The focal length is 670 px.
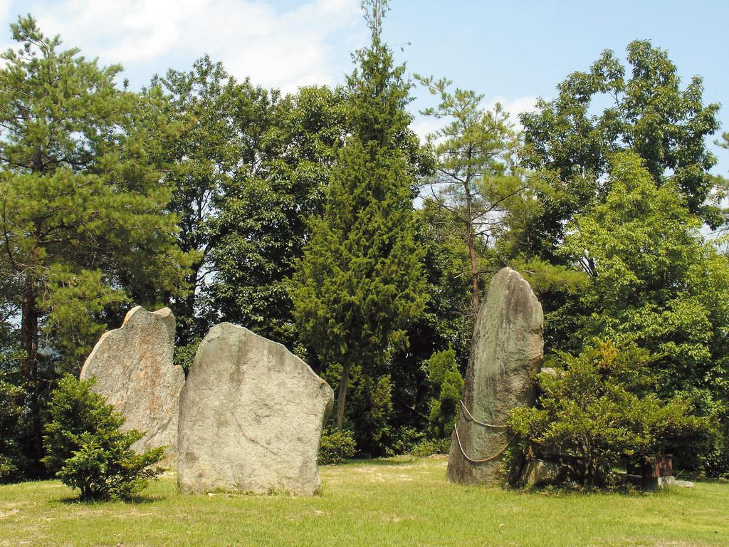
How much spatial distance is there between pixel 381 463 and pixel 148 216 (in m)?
8.84

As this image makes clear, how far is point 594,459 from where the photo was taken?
10938mm

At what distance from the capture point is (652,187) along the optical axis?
17547 millimetres

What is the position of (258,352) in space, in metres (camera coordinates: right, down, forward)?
(-1.58, 1.18, 10.03)

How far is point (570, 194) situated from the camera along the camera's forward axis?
22891mm

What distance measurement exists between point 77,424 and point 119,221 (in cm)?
913

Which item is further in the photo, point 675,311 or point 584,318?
point 584,318

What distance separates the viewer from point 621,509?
9359 millimetres

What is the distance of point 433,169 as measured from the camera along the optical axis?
23969 millimetres

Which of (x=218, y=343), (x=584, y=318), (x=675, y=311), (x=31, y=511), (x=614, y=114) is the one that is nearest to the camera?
(x=31, y=511)

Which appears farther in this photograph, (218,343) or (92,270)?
(92,270)

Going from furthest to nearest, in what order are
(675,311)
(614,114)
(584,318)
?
(614,114) > (584,318) > (675,311)

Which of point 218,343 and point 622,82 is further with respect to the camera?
point 622,82

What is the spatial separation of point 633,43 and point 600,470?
1832cm

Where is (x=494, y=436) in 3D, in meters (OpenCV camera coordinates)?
(2.16, 2.71, 11.22)

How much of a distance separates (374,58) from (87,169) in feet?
28.2

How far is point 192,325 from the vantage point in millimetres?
22750

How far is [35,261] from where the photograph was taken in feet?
54.5

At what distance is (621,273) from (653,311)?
1.21 metres

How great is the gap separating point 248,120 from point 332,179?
30.4 feet

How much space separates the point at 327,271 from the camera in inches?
690

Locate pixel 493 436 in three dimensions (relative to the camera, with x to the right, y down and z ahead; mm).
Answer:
(2149, 2706, 11219)

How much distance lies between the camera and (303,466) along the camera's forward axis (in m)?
9.83
